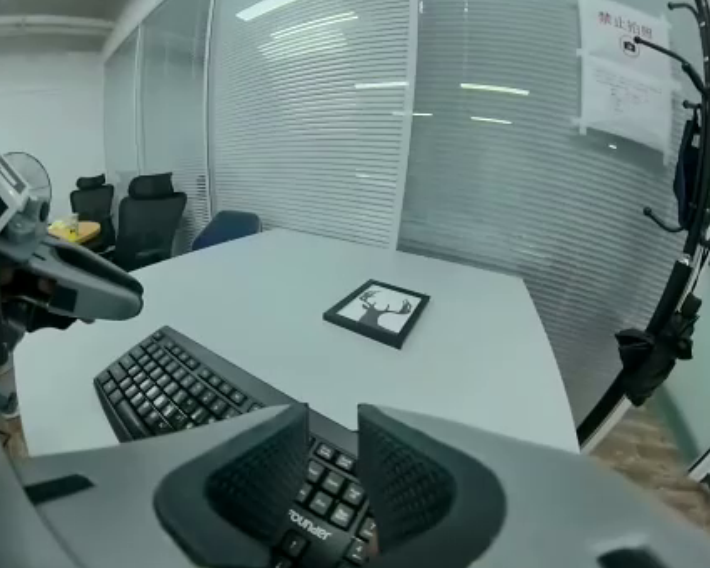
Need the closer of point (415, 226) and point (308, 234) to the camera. Of point (415, 226) and point (308, 234), the one in front from the camera's view is point (415, 226).
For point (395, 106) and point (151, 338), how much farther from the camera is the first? Measured from the camera, point (395, 106) sits behind point (151, 338) by 43.8 cm.
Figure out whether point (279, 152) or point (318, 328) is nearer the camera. Weighing point (318, 328) against point (279, 152) for camera distance, the nearer is point (318, 328).
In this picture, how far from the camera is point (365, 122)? The camera sees point (365, 122) at a depth of 79.0 cm.
